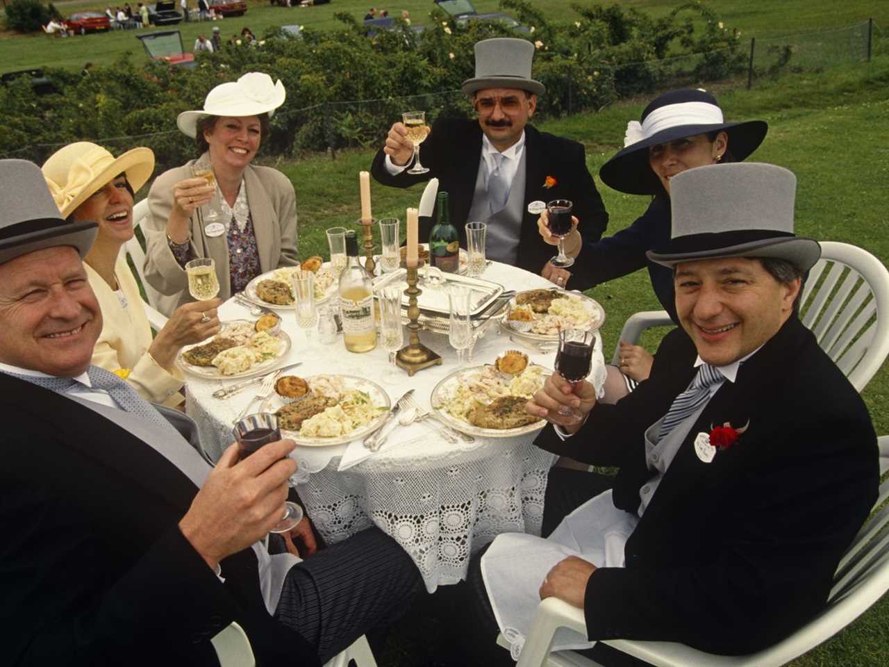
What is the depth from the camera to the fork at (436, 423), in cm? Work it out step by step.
Edge pixels: (404, 395), (471, 442)
Physical size across the line of sight ≈ 33.7 cm
Size in pixels = √((471 − 404)² + (442 − 395)²) = 82 px
Focal length ≈ 640 px
Distance from the camera = focal length × physical size / size in pixels = 640 × 33.7 / 82 = 263.0 cm
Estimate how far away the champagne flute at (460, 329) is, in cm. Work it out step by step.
Edge pixels: (460, 285), (461, 363)
Physical size across the line of sight ≈ 35.8 cm
Size in pixels = √((461 − 460)² + (363 − 285)²) = 78 px
Distance from the camera = focal length × physical size / size in pixels = 640 × 35.8 / 78 = 293.7 cm
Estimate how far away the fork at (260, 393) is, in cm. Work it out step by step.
Edge pixels: (273, 372), (237, 421)
Physical size across the line of sight ≈ 26.7 cm
Size in pixels = √((273 − 237)² + (421 − 372)²) = 61 px
Distance from the camera = focal length × physical size / size in pixels = 640 × 26.7 / 61 = 280.1 cm
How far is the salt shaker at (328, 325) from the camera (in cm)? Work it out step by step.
Edge pixels: (328, 305), (328, 345)
Physical size across the line of sight ≈ 20.2 cm
Size in pixels = 345 − 305 = 40 px
Distance from the camera = focal length × physical size / size in pixels = 640 × 20.2 / 40 = 323.2 cm
